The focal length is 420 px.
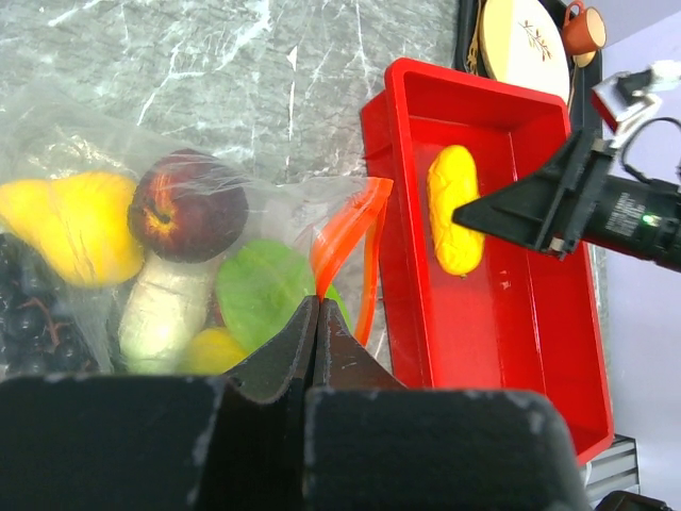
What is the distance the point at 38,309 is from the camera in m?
0.254

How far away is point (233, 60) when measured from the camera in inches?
14.56

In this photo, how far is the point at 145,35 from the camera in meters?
0.331

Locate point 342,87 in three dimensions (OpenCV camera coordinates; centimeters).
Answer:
(0.3, -17.7, 43.3)

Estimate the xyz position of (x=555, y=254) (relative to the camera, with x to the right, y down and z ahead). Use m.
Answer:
(0.176, -0.003, 0.336)

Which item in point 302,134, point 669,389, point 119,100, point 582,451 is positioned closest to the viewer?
point 119,100

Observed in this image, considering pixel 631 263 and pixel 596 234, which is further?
pixel 631 263

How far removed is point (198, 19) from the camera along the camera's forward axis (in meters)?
0.356

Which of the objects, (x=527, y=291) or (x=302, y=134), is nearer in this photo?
(x=302, y=134)

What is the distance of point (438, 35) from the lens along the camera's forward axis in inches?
20.60

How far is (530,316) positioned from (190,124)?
0.480 metres

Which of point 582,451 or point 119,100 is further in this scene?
point 582,451

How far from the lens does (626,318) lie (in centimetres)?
70.9

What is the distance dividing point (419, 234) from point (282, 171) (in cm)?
13.8

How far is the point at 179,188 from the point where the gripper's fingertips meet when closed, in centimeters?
18.4

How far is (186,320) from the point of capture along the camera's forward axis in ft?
0.890

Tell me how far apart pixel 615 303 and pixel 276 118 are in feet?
2.212

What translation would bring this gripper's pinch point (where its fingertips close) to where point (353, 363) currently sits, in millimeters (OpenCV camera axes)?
(9, 4, -62)

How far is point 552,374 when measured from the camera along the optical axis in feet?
1.810

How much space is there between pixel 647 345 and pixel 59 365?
31.84 inches

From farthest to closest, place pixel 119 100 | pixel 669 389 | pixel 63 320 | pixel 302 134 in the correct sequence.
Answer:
pixel 669 389 → pixel 302 134 → pixel 119 100 → pixel 63 320

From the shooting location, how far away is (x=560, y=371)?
54.4 cm

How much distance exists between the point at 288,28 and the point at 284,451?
43.3 cm

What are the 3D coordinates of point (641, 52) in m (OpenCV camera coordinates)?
(0.536, -0.365, 0.731)

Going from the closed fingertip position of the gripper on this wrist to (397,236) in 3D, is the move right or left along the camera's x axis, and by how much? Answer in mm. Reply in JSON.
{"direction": "right", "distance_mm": 61}

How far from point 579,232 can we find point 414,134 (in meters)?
0.224

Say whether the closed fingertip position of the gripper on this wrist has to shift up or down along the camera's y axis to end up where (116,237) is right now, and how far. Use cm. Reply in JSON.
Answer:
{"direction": "up", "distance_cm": 3.0}
